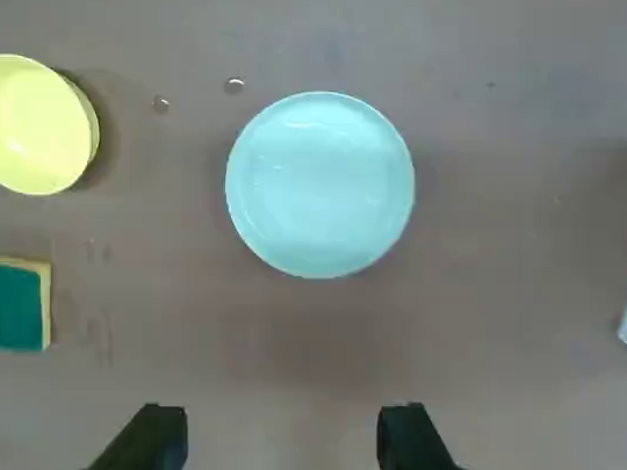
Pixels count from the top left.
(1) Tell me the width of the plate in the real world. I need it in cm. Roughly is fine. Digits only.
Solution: 19
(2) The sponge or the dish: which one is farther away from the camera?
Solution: sponge
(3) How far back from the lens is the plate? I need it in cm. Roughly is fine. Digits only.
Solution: 45
